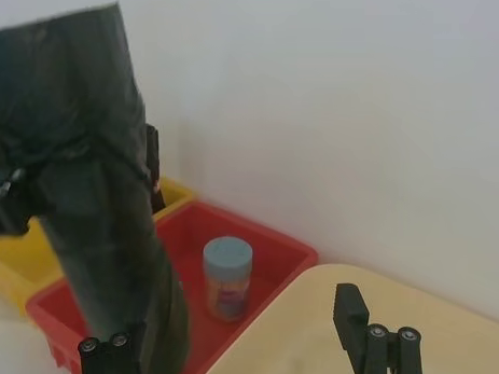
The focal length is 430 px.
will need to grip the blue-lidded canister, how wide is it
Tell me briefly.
Edge to edge, the blue-lidded canister spans 4.2 centimeters.
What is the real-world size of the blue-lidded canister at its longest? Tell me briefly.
The span of the blue-lidded canister along its longest direction is 8.6 centimeters.
